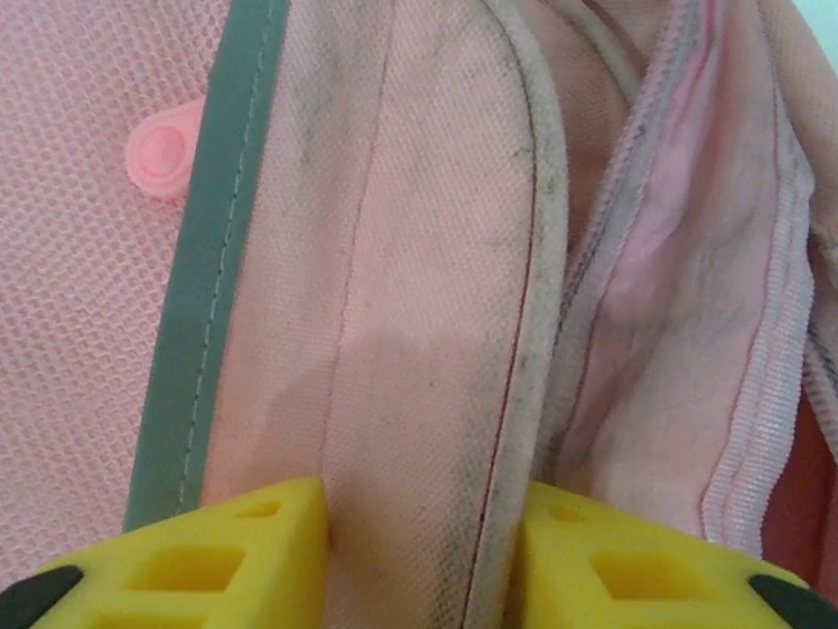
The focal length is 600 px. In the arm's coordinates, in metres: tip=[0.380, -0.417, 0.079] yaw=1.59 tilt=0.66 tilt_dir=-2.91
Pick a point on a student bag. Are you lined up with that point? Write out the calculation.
Student bag: pixel (428, 190)
Spot straight below the gripper: (415, 511)
Gap right in the image ~ 0.005 m
Gap up in the image ~ 0.045 m
Image right, in the arm's axes = (cos(yaw), sin(yaw)) = (cos(1.59), sin(1.59)) = (-0.019, 1.000)
Image up, in the arm's axes = (-sin(yaw), cos(yaw)) = (-1.000, -0.019)
Move = gap right * image right + gap up * image up = 0.005 * (-0.019, 1.000) + 0.045 * (-1.000, -0.019) = (-0.045, 0.004) m
New position = tip + move = (0.380, -0.417) + (-0.045, 0.004) = (0.335, -0.413) m
Distance to move = sqrt((-0.045)**2 + 0.004**2) = 0.045 m
Lined up (within 0.02 m)? 0.045 >= 0.02, so no
